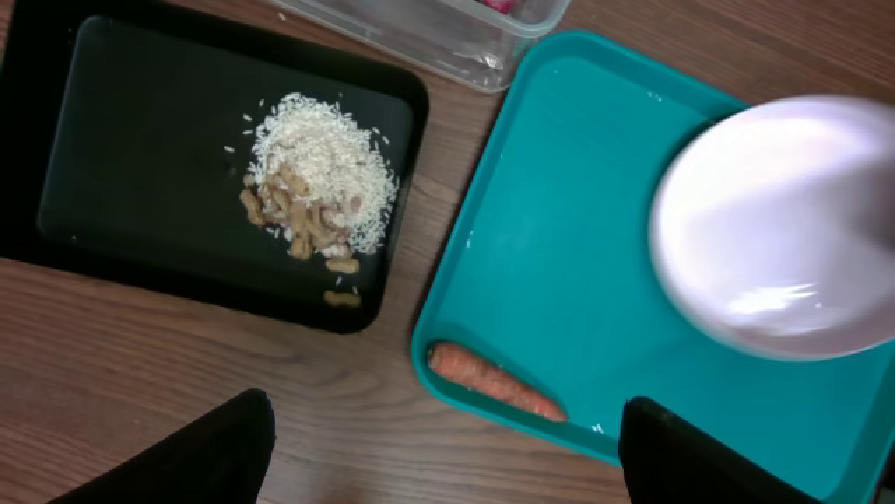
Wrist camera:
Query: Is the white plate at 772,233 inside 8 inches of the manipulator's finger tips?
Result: no
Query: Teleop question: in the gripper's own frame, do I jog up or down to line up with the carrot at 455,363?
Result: down
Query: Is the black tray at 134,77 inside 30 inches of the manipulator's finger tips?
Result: yes
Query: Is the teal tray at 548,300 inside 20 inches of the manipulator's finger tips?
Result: yes
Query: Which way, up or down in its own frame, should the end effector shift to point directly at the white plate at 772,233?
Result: down
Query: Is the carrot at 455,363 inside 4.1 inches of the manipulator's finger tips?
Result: no
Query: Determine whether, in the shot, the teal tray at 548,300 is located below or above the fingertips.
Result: above
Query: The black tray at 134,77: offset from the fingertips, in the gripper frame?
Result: left 9.1 inches; up 1.7 inches; forward 11.1 inches
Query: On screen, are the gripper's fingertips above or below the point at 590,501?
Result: above
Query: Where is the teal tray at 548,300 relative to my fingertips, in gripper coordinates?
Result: right 3.2 inches; down 4.8 inches; forward 9.5 inches
